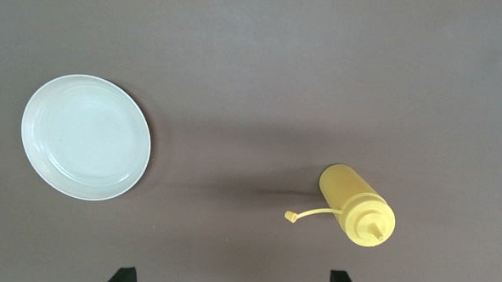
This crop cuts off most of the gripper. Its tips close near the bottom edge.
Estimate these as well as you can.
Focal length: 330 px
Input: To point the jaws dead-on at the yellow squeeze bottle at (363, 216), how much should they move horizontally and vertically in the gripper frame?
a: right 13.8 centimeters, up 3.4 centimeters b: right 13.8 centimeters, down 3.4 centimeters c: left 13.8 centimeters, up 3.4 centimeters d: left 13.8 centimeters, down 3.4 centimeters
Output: b
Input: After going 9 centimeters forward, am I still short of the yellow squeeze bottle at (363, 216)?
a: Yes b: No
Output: a
